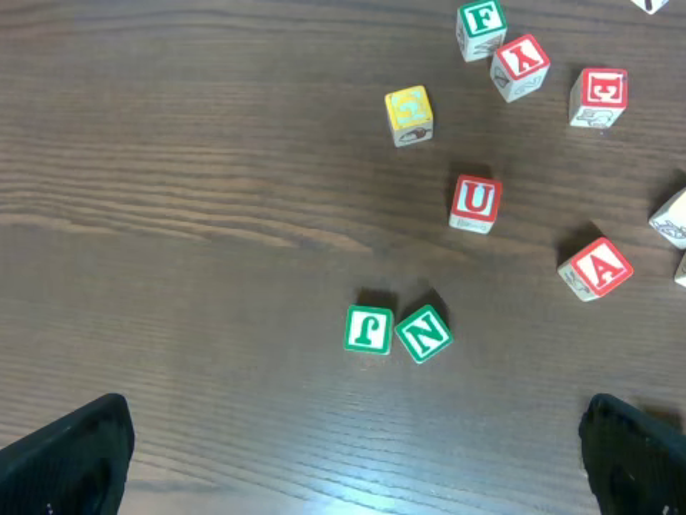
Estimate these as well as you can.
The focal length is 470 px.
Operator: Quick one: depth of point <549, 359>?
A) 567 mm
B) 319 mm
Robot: B) 319 mm
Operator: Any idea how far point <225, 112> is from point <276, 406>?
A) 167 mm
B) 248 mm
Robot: B) 248 mm
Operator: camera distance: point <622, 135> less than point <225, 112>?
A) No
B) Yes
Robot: B) Yes
